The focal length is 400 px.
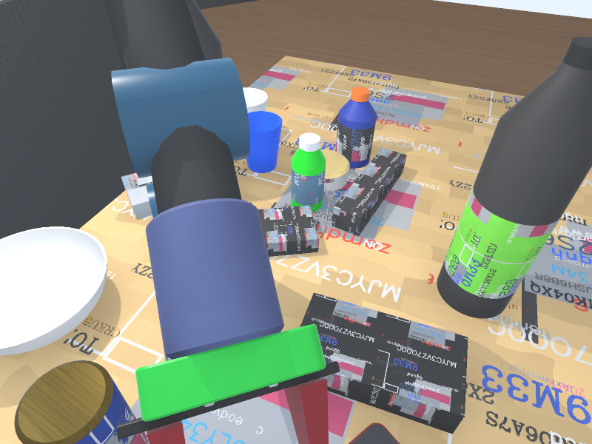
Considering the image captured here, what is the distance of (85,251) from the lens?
0.521m

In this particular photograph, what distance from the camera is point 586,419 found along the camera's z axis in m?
0.409

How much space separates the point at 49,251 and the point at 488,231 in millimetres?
531

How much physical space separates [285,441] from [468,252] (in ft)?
0.904

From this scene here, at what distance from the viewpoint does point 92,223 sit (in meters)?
0.612

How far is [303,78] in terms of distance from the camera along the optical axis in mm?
1019

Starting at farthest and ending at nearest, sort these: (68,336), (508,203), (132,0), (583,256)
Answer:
(583,256), (68,336), (508,203), (132,0)

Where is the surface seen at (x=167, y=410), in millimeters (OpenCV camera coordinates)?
(-61, 89, 191)

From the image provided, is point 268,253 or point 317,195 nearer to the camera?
point 268,253

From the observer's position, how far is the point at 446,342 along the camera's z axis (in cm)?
42.3

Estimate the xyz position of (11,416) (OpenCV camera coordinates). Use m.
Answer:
(-0.283, 0.193, 0.402)

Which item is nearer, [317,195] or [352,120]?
[317,195]

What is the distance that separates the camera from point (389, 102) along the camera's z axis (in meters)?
0.926

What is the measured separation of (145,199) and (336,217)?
28.8 cm

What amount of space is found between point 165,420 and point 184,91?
0.180 meters

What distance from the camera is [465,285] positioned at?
47.3cm

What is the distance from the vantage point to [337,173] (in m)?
0.657

